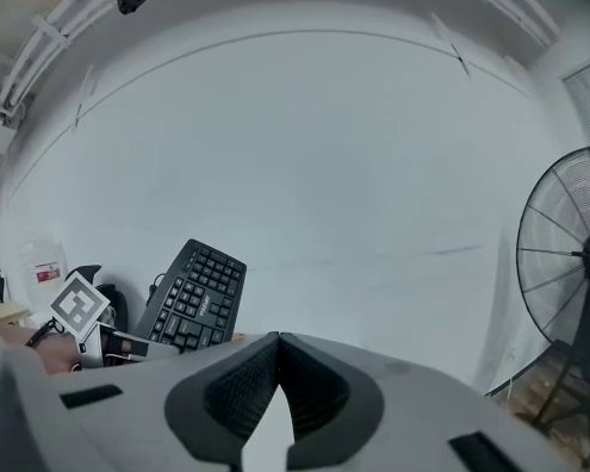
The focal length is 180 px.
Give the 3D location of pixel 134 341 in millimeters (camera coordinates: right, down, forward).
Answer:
(-212, 138, 162)

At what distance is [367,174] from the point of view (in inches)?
24.06

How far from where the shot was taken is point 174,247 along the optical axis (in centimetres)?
60.8

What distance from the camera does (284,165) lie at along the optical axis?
1.997ft

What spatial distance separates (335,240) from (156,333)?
55.3 cm

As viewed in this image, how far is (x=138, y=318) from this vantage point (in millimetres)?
604

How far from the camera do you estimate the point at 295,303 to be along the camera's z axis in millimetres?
616

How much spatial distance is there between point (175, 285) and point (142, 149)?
740 millimetres

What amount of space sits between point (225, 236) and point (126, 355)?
1.605 ft

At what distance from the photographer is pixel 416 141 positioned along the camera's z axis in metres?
0.609

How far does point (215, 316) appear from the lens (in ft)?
0.906

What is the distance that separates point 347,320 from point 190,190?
76.4cm

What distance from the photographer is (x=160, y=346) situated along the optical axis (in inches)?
7.19

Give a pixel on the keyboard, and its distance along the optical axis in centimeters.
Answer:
(194, 293), 27.9 centimeters

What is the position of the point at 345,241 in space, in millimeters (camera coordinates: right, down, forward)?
(173, 18, 614)

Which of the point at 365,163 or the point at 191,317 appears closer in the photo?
the point at 191,317

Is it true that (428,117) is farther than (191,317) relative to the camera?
Yes
